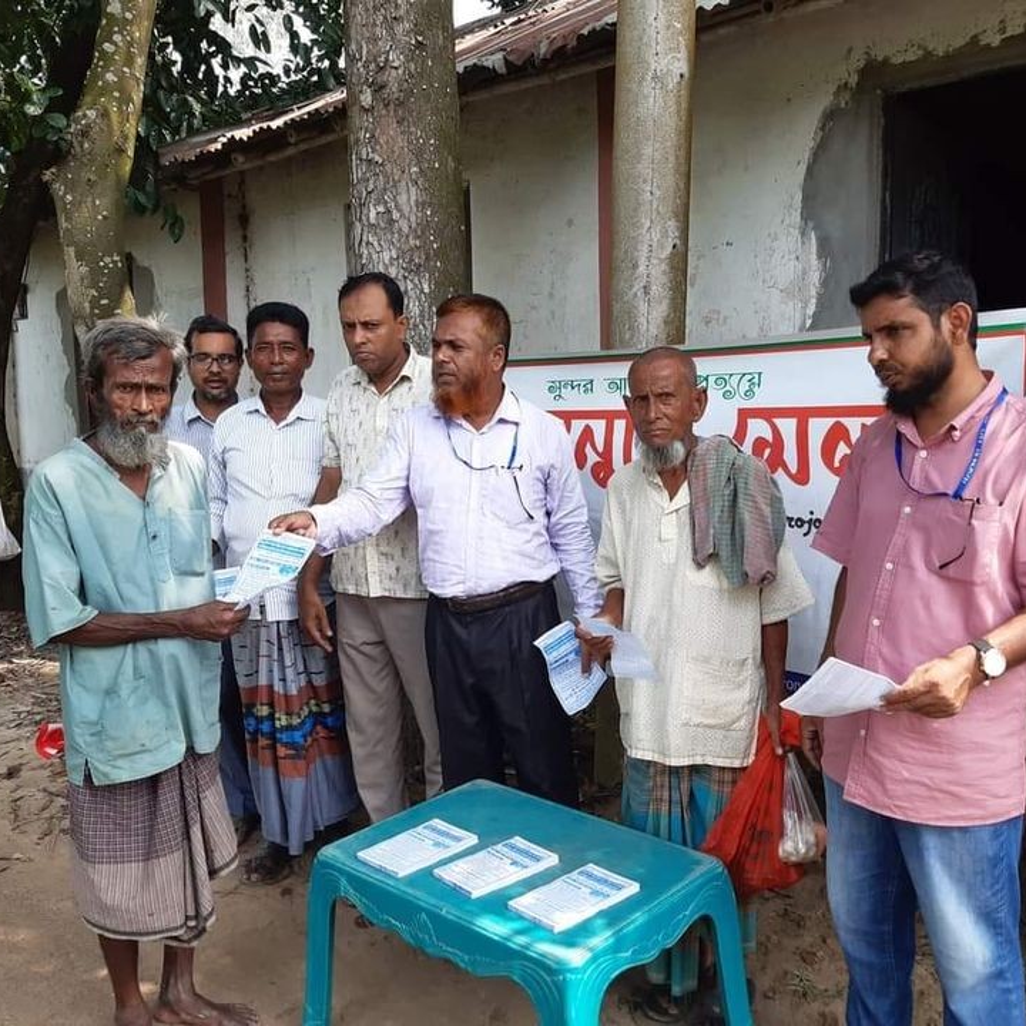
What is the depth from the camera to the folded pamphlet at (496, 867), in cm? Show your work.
Opposite edges: (433, 873), (559, 859)
Real size parallel to the image plane ≈ 27.1 cm
Size in pixels = sqrt((559 - 433)^2 + (873 - 859)^2) = 127 px
Focal length ≈ 960 px
Depth = focal length * real size / size in pixels = 960 * 27.1 / 127 = 204.9 cm
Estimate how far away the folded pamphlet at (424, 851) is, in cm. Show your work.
Opposite edges: (357, 856), (477, 838)
Real size parallel to the image plane ≈ 27.5 cm
Size in pixels = sqrt((477 - 357)^2 + (856 - 838)^2) = 121 px
Depth = focal length * real size / size in pixels = 960 * 27.5 / 121 = 218.2 cm
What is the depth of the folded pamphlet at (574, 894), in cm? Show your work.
Opposite edges: (509, 906), (640, 886)
Real size parallel to the image plane ≈ 26.7 cm
Size in pixels = sqrt((640 - 509)^2 + (906 - 886)^2) = 133 px
Depth = focal length * real size / size in pixels = 960 * 26.7 / 133 = 192.7 cm
